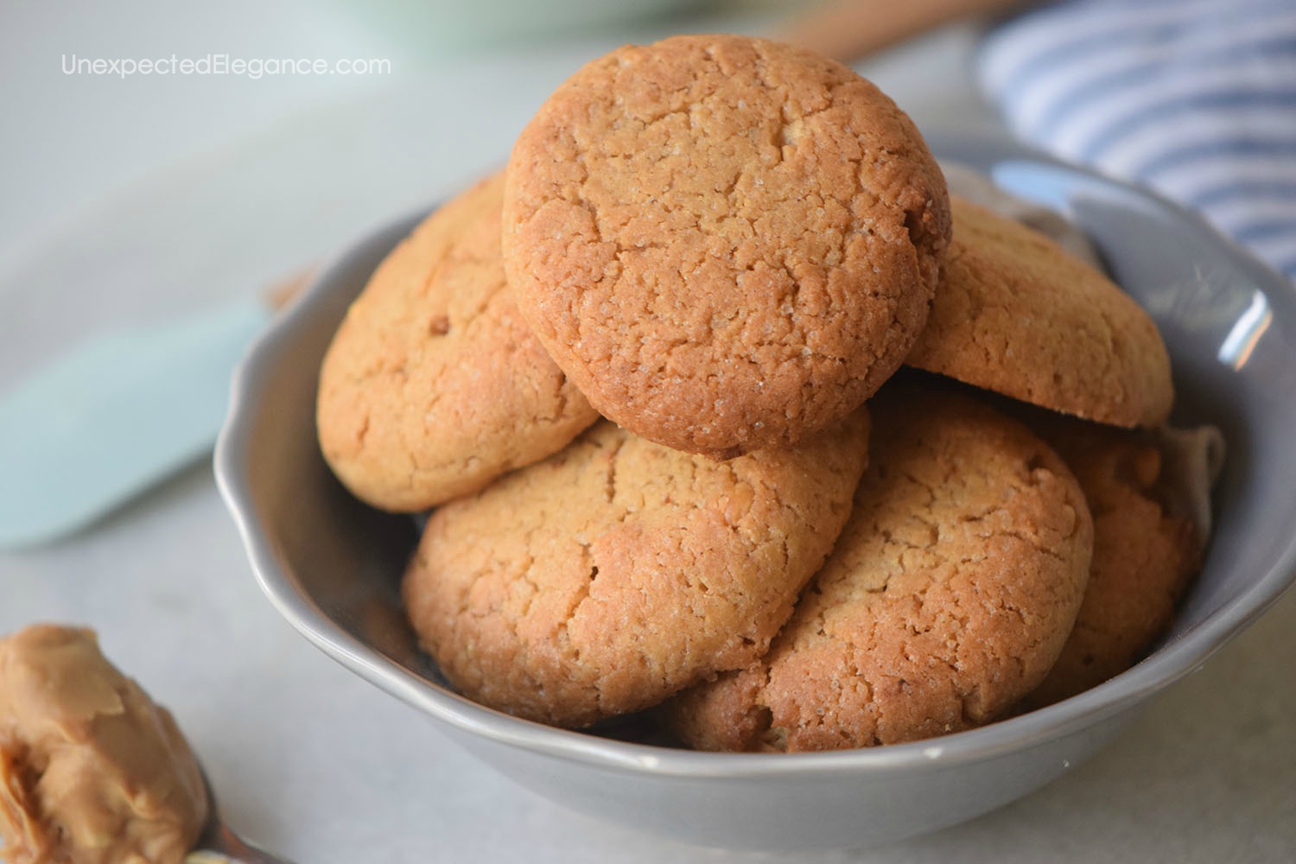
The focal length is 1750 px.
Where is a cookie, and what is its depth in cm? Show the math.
Pixel: (625, 568)
Opposite edges: (419, 635), (850, 495)
Apparent span = sqrt((850 - 419)^2 + (635 - 495)^2) = 453 px
True span: about 6.5 cm
Depth = focal length * true span / apparent span = 1750 * 6.5 / 453 = 25.1 cm
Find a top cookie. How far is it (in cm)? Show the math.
Pixel: (722, 238)
Opposite edges: (508, 192), (932, 282)
Apparent span = sqrt((932 - 508)^2 + (282 - 192)^2) = 433 px
True span: about 5.9 cm
Depth = focal length * true span / apparent span = 1750 * 5.9 / 433 = 23.8 cm
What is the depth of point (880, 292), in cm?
23.6
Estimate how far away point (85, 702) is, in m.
0.267
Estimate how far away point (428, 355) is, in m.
0.269
